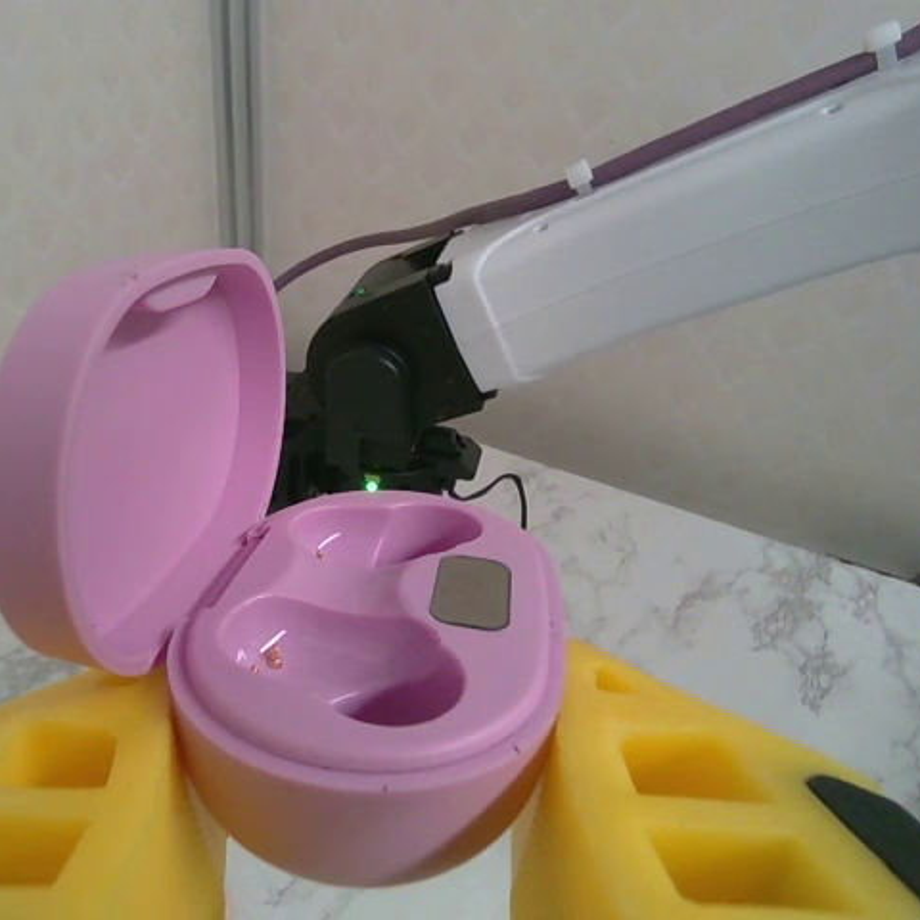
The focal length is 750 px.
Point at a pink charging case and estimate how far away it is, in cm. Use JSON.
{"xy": [361, 650], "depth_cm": 7.7}
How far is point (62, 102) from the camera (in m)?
0.579
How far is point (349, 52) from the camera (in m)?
0.683
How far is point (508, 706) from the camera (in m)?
0.064
